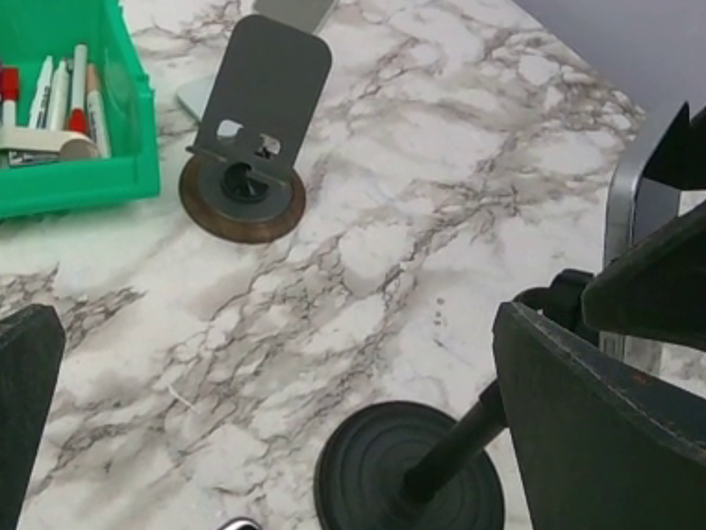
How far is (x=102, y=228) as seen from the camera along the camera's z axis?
1.573 feet

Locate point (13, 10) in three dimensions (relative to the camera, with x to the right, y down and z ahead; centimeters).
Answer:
(-24.6, -18.5, 50.4)

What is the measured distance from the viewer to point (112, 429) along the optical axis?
0.403m

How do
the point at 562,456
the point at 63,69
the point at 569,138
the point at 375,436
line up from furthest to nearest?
the point at 569,138, the point at 63,69, the point at 375,436, the point at 562,456

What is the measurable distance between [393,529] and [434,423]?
0.072 meters

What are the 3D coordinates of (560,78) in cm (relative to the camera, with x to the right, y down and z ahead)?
(21.2, -19.1, 74.8)

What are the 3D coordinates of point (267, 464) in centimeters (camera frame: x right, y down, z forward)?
(-4.9, 11.4, 41.9)

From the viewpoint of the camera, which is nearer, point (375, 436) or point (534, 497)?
point (534, 497)

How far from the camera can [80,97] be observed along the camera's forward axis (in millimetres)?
522

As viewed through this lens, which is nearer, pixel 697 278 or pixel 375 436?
pixel 697 278

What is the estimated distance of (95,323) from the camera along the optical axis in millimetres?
438

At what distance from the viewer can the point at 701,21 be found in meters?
0.710

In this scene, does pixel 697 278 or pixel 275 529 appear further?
pixel 275 529

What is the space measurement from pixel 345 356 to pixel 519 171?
0.262m

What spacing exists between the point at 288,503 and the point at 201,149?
22.5cm

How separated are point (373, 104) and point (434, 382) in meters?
0.269

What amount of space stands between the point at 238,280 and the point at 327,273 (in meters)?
0.064

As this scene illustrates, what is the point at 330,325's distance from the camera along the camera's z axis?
1.599 ft

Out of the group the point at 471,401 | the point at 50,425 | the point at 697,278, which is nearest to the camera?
the point at 697,278

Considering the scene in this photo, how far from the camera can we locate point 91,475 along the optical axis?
38.5cm

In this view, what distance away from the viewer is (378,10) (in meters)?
0.731

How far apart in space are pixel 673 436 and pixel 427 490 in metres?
0.340

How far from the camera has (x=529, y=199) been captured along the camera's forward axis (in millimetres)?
623
